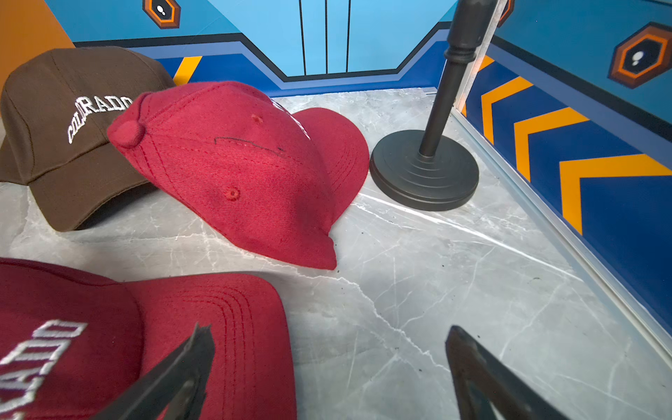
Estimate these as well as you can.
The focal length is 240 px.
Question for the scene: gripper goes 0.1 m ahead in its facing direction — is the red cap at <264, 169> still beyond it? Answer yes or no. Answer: no
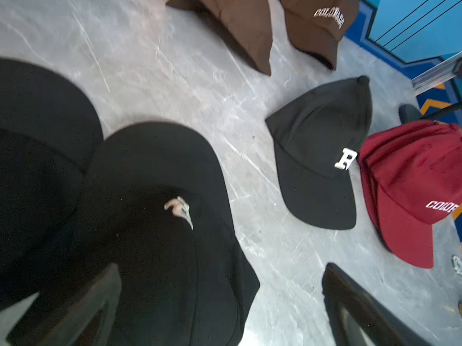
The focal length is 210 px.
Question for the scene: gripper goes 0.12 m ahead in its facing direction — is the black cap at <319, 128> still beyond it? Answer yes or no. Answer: yes
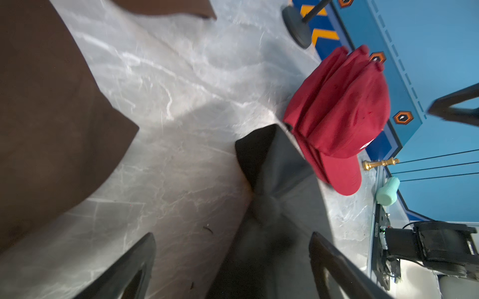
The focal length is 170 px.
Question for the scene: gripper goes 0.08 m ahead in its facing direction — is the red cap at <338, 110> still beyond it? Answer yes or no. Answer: yes
